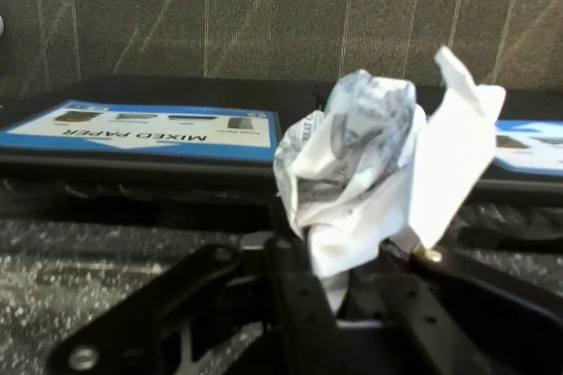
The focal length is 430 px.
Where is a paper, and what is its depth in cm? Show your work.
Location: (378, 168)
Endpoints: (290, 223), (503, 89)
Size in the image = sqrt((503 - 290)^2 + (223 - 89)^2) = 252 px
Actual size: about 7.0 cm
Distance from the camera = focal length * actual size / size in the image = 430 * 7.0 / 252 = 11.9 cm
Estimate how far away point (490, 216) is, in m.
0.352
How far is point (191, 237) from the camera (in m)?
0.210
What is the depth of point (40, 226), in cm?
21.4
